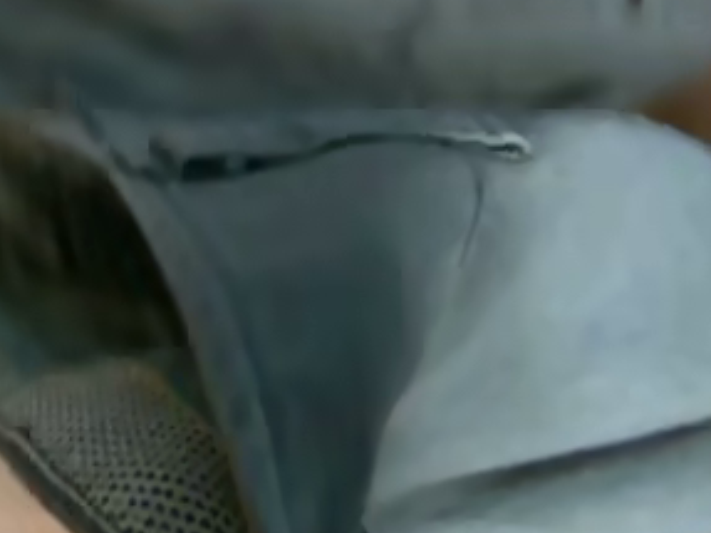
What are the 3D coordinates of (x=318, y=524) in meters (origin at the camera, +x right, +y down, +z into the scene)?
(-0.004, 0.026, 0.081)

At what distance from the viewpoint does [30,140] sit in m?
0.26

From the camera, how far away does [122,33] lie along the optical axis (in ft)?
0.99

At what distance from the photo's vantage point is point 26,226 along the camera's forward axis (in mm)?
260

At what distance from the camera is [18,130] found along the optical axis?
0.26m

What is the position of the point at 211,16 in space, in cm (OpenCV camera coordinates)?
(-6.0, -10.5, 32.9)

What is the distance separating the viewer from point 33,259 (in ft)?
0.86

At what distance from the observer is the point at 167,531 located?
79 millimetres

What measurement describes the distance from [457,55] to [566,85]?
0.09 metres

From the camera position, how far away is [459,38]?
16.57 inches

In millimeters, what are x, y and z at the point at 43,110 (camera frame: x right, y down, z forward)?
(-109, -54, 269)

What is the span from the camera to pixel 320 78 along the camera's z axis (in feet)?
1.19

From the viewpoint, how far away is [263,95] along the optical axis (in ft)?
1.12
